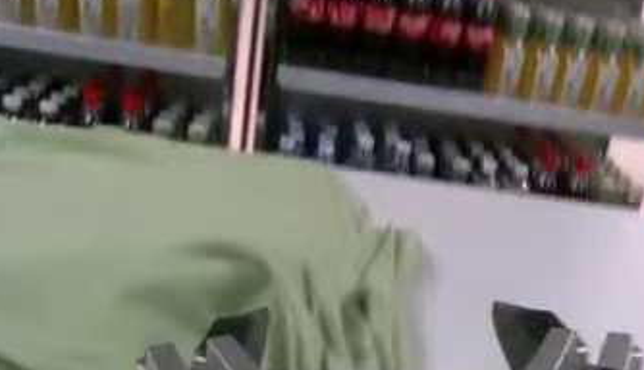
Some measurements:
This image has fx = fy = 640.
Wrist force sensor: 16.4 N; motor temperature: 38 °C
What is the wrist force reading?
The wrist force sensor reads 16.4 N.
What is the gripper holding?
Nothing that can be seen.
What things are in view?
Green fabric, a pale surface, shelves of bottles and dark gripper fingers are in view.
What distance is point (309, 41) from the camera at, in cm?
133.1
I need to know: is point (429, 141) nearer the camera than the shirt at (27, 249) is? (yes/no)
no
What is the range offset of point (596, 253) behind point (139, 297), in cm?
13.5
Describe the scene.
A piece of light green fabric lies on a pale surface, smooth on one side and bunched into folds near its edge. Behind it are shelves lined with rows of bottles, slightly blurred. Dark gripper fingers show at the bottom of the view.
